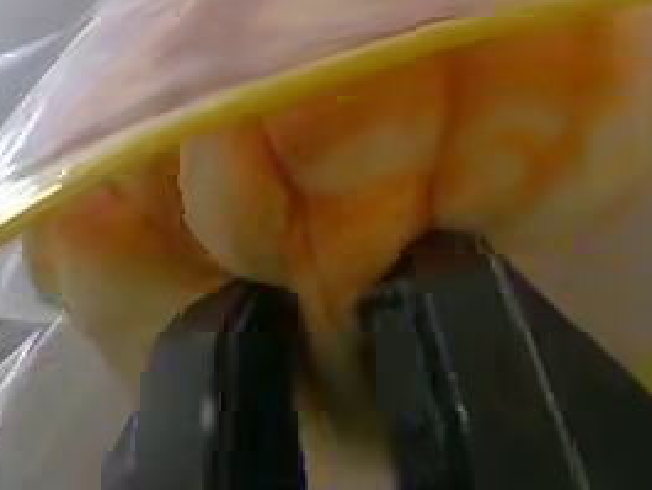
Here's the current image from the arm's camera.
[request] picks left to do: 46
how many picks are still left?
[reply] there are 46 picks left.
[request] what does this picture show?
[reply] a close-up of dark gripper fingers up against something orange and cream colored, with a yellow strip and shiny clear plastic-looking material nearby.
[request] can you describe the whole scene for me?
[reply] it's a blurry close-up of two dark gripper fingers reaching up to something with rounded, pale and orange folds. a yellow strip runs diagonally across the top, with pinkish and clear shiny plastic-looking material around it. it's hard to tell exactly what the orange thing is.
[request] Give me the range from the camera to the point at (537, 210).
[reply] Approx. 91 mm.
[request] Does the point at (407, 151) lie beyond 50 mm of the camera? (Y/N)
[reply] Y.
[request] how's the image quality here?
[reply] it's pretty blurry and blocky, with few sharp details.
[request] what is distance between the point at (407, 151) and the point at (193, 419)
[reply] Approx. 29 mm.
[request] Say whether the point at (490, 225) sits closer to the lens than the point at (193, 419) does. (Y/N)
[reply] N.
